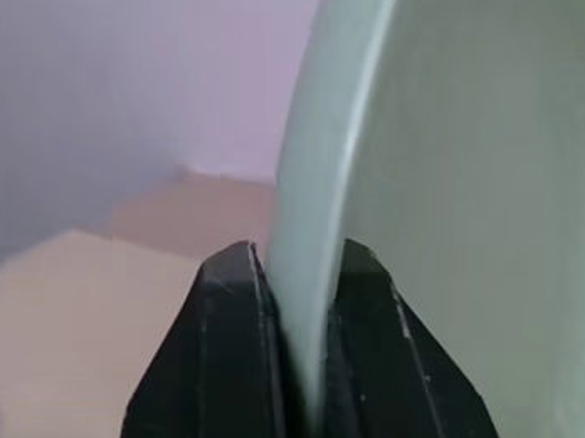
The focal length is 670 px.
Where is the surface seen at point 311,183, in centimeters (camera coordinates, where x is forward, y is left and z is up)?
(7.1, -0.2, 0.4)

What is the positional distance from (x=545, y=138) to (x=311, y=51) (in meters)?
0.113

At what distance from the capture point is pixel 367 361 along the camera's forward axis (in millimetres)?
65

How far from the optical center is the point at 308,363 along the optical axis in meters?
0.069

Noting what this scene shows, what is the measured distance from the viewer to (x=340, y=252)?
70 millimetres

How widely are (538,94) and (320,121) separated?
11.4 centimetres

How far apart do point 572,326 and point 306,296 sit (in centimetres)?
14.8

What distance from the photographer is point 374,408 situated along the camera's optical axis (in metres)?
0.063

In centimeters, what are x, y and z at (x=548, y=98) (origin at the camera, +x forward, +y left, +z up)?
(17.2, -6.3, 3.0)

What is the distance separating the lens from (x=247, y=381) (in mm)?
63

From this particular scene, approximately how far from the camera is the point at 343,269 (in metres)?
0.075

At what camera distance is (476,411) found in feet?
0.215

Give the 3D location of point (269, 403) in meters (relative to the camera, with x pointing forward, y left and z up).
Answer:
(0.062, 0.002, -0.017)

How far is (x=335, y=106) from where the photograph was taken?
6.9cm

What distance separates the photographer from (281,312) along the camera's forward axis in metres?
0.072
